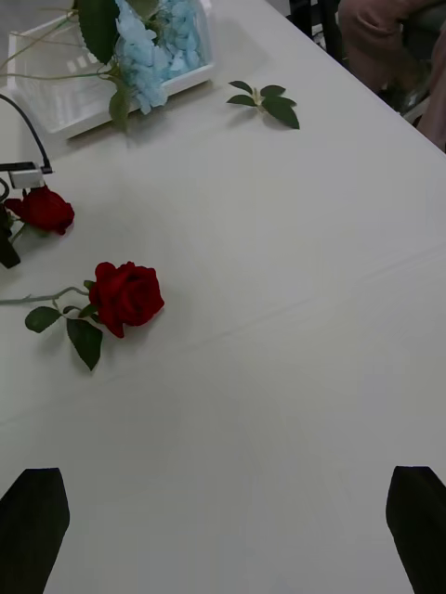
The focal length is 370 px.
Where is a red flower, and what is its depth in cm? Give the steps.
Pixel: (129, 293)
Edge pixels: (107, 263), (145, 323)
Span in pixels = sqrt((145 - 107)^2 + (323 - 263)^2) = 71 px
True span ≈ 8.2 cm
Distance = focal length * true span / span in pixels = 370 * 8.2 / 71 = 42.7 cm
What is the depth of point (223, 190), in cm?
53.2
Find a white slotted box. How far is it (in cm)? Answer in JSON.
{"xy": [67, 108], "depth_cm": 75.2}
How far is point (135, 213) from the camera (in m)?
0.551
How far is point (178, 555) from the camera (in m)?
0.311
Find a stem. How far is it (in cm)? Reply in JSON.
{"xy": [56, 295], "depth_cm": 49.8}
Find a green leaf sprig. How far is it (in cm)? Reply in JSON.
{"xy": [271, 99], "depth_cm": 60.8}
